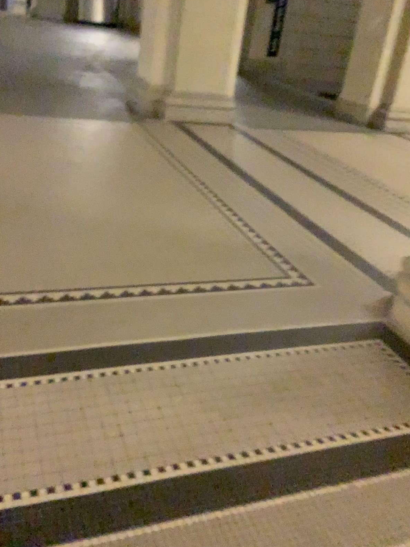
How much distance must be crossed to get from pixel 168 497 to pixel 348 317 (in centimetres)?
120

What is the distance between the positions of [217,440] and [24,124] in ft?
12.3

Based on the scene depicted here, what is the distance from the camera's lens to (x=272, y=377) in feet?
6.23

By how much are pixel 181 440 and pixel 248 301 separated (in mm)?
878

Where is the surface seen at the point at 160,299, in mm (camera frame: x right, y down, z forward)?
(-181, 103, 2263)

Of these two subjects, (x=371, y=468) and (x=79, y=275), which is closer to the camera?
(x=371, y=468)

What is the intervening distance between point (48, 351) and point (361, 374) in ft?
3.52

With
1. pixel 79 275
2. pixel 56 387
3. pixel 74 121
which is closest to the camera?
pixel 56 387

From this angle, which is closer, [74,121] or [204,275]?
[204,275]

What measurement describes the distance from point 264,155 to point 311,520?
12.0 ft

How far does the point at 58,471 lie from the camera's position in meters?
1.41

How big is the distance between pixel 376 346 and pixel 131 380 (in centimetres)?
97

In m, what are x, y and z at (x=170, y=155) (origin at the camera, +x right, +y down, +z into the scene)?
(-0.26, -0.91, 4.29)

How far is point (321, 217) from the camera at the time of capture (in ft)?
11.3

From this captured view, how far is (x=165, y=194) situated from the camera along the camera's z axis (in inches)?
136

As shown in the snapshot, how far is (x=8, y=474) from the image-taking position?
1382mm

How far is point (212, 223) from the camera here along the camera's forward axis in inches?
123

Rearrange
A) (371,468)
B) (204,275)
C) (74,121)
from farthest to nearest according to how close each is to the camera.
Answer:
(74,121)
(204,275)
(371,468)

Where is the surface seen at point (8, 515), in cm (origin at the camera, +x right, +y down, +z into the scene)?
(-44, 55, 128)

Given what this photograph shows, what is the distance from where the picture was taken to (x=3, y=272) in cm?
227

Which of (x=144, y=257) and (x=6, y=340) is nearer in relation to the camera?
(x=6, y=340)

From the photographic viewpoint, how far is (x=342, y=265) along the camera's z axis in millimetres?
2815

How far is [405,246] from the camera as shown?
317 cm
